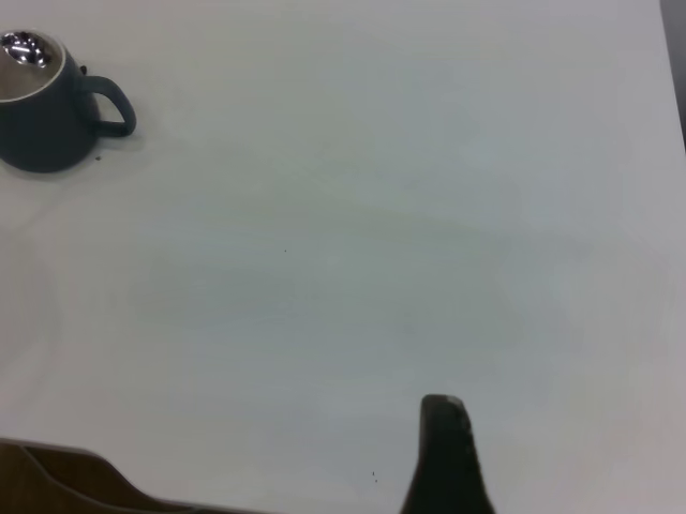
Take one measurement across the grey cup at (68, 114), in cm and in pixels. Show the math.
Real size ~ 9.9 cm
Edge pixels: (68, 50), (68, 168)
Size in pixels = 168 - 50 = 118 px
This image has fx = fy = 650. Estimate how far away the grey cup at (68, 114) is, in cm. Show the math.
Distance = focal length * real size / size in pixels = 650 * 9.9 / 118 = 54.5 cm
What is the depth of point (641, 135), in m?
0.596
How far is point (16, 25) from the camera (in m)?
0.653
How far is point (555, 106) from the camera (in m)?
0.612
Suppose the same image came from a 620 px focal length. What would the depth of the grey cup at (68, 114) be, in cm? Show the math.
Distance = focal length * real size / size in pixels = 620 * 9.9 / 118 = 52.0 cm
